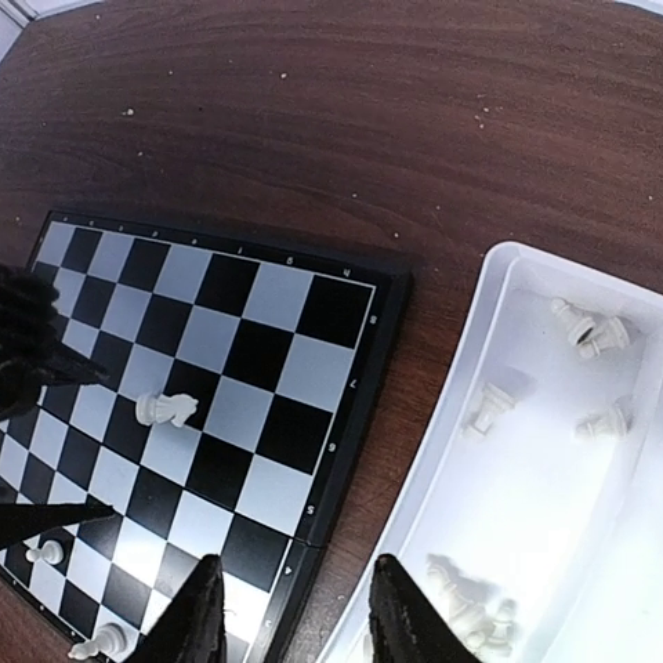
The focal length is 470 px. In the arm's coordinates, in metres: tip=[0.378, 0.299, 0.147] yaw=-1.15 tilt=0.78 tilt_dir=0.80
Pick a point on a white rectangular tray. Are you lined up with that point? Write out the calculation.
White rectangular tray: pixel (597, 535)
Spot straight below the gripper: (377, 527)
Gap right in the picture ≈ 0.094 m
Gap up in the picture ≈ -0.015 m
Picture right, in the arm's axes = (cos(yaw), sin(yaw)) = (cos(-1.15), sin(-1.15)) = (0.408, -0.913)
Picture up, in the arm's axes = (-sin(yaw), cos(yaw)) = (0.913, 0.408)
Move = gap right · picture right + gap up · picture up = 0.094 · (0.408, -0.913) + (-0.015) · (0.913, 0.408) = (0.025, -0.092) m
Goal = tip + move = (0.378, 0.299) + (0.025, -0.092) = (0.403, 0.207) m
Length of the move = √(0.025² + (-0.092)²) = 0.095 m
Lined up (within 0.02 m)? 0.095 ≥ 0.02, so no
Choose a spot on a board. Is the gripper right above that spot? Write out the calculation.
Board: pixel (278, 332)
Spot straight below the gripper: (377, 527)
Gap right in the picture ≈ -0.050 m
Gap up in the picture ≈ 0.094 m
Picture right, in the arm's axes = (cos(yaw), sin(yaw)) = (cos(-1.15), sin(-1.15)) = (0.408, -0.913)
Picture up, in the arm's axes = (-sin(yaw), cos(yaw)) = (0.913, 0.408)
Move = gap right · picture right + gap up · picture up = -0.050 · (0.408, -0.913) + 0.094 · (0.913, 0.408) = (0.065, 0.084) m
Goal = tip + move = (0.378, 0.299) + (0.065, 0.084) = (0.443, 0.383) m
Length of the move = √(0.065² + 0.084²) = 0.106 m
Lined up (within 0.02 m)? 0.106 ≥ 0.02, so no
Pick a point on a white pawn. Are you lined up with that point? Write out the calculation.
White pawn: pixel (109, 641)
Spot straight below the gripper: (377, 527)
Gap right in the picture ≈ -0.157 m
Gap up in the picture ≈ -0.083 m
Picture right, in the arm's axes = (cos(yaw), sin(yaw)) = (cos(-1.15), sin(-1.15)) = (0.408, -0.913)
Picture up, in the arm's axes = (-sin(yaw), cos(yaw)) = (0.913, 0.408)
Move = gap right · picture right + gap up · picture up = -0.157 · (0.408, -0.913) + (-0.083) · (0.913, 0.408) = (-0.140, 0.109) m
Goal = tip + move = (0.378, 0.299) + (-0.140, 0.109) = (0.238, 0.408) m
Length of the move = √((-0.140)² + 0.109²) = 0.177 m
Lined up (within 0.02 m)? 0.177 ≥ 0.02, so no
